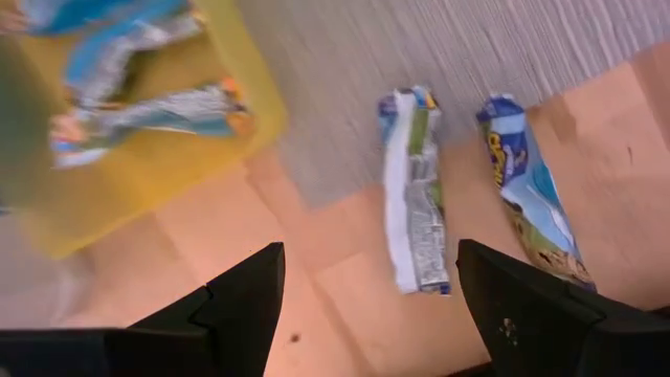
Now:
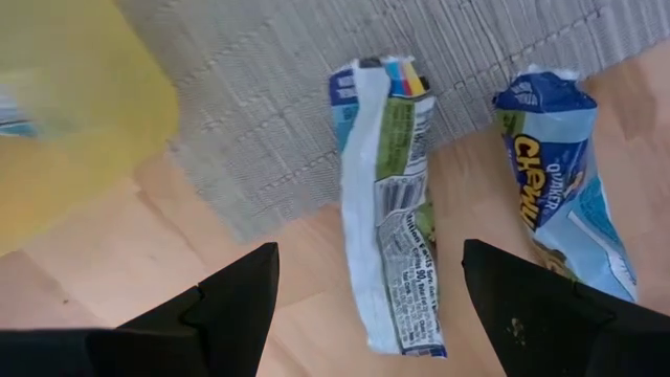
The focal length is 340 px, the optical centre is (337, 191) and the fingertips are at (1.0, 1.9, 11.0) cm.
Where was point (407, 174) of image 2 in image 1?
[425, 153]
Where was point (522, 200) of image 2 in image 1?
[495, 173]
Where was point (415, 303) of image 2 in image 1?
[428, 248]
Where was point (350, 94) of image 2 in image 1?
[392, 109]
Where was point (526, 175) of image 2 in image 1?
[495, 157]
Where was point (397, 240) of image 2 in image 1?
[418, 201]
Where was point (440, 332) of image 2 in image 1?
[445, 271]
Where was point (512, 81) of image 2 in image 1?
[485, 103]
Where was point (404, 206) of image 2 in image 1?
[423, 178]
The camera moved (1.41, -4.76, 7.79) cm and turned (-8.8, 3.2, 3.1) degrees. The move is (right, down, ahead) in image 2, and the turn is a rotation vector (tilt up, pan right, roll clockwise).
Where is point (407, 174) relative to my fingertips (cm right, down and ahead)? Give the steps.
In image 1: (425, 153)
Lens distortion: small
Corrected for the turn = (425, 153) rotated by (8.8, -3.2, -3.1) degrees = (404, 95)
Parallax in y = 95 - 174 = -79 px
Pixels from centre = 95 - 191 = -96 px
Depth = (focal length * move down - pixels from centre * move ahead) / parallax = (340 * (-4.76) - (-96) * 7.79) / (-79) = (-1618.4 - (-747.84)) / (-79) = -870.56 / (-79) = 11.0 cm
Right of the camera = (x - centre x) * depth / focal length = (407 - 337) * 11.0 / 340 = 2.3 cm
Down from the camera = (y - centre y) * depth / focal length = (174 - 191) * 11.0 / 340 = -0.6 cm
From the fingertips = (right, down, depth) - fingertips = (2.3, -0.6, 11.0) - (1.0, 1.9, 11.0) = (1.3, -2.5, 0.0) cm
Between the fingers? no
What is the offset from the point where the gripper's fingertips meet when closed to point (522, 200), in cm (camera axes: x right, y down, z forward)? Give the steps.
In image 1: (495, 173)
Lens distortion: small
Corrected for the turn = (495, 173) rotated by (8.8, -3.2, -3.1) degrees = (473, 113)
Parallax in y = 113 - 200 = -87 px
Pixels from centre = 113 - 191 = -78 px
Depth = (focal length * move down - pixels from centre * move ahead) / parallax = (340 * (-4.76) - (-78) * 7.79) / (-87) = (-1618.4 - (-607.62)) / (-87) = -1010.78 / (-87) = 11.6 cm
Right of the camera = (x - centre x) * depth / focal length = (522 - 337) * 11.6 / 340 = 6.3 cm
Down from the camera = (y - centre y) * depth / focal length = (200 - 191) * 11.6 / 340 = 0.3 cm
From the fingertips = (right, down, depth) - fingertips = (6.3, 0.3, 11.6) - (1.0, 1.9, 11.0) = (5.3, -1.6, 0.6) cm
Between the fingers? no
